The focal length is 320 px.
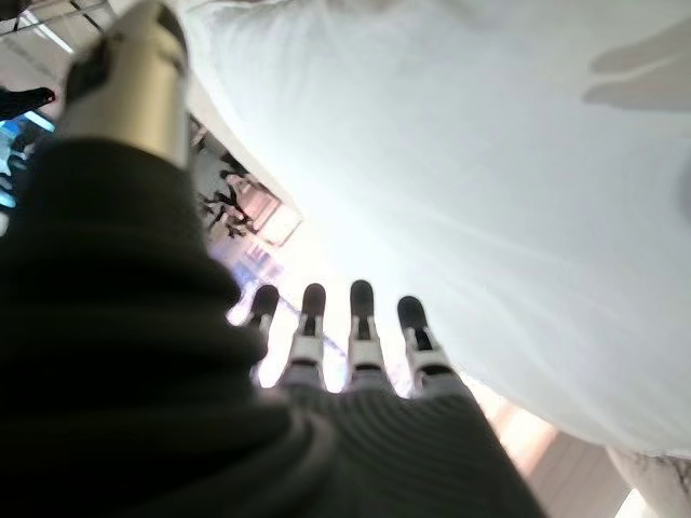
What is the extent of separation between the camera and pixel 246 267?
9.872ft

